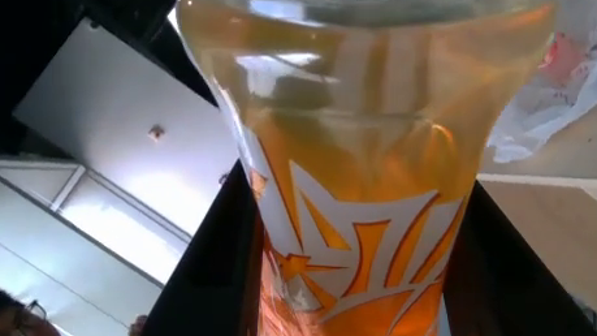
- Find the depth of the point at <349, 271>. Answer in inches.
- approx. 3.5 in
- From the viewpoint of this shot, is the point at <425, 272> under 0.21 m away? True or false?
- true
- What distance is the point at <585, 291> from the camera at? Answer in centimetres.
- approx. 132.5 cm
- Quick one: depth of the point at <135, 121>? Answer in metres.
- approx. 3.845 m
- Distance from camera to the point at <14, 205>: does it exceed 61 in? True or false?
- true
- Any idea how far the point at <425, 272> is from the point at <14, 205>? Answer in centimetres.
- approx. 329.7 cm
